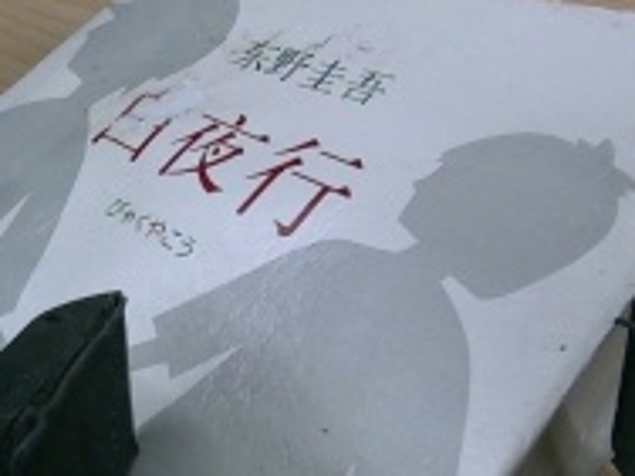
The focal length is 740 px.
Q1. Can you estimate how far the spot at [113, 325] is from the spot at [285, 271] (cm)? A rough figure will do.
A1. Roughly 4 cm

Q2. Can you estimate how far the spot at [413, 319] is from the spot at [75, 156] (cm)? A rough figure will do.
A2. Roughly 8 cm

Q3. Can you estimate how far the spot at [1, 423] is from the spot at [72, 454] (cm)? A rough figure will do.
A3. Roughly 1 cm

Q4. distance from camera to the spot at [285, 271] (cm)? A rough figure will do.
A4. Roughly 11 cm

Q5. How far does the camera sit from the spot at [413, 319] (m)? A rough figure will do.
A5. Roughly 0.10 m

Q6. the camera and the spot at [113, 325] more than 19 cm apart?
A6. No

